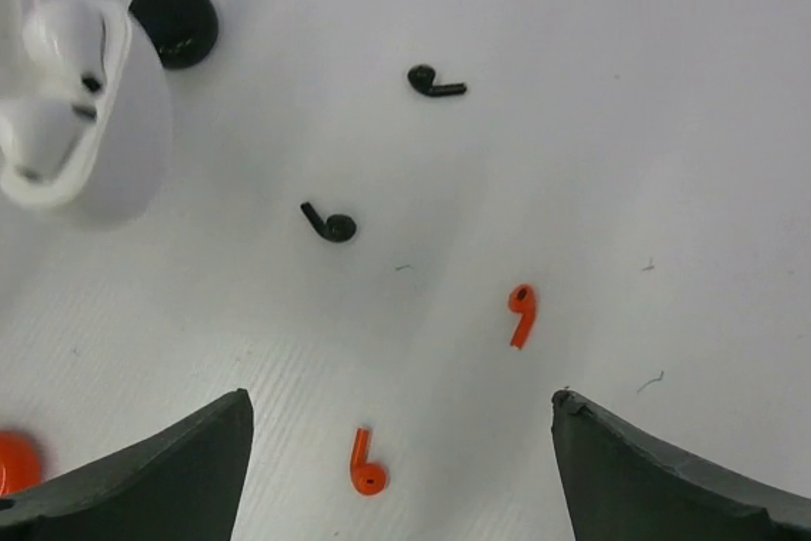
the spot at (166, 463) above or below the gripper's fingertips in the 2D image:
below
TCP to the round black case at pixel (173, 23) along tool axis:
239 mm
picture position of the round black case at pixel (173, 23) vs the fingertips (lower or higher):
higher
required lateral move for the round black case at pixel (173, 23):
left
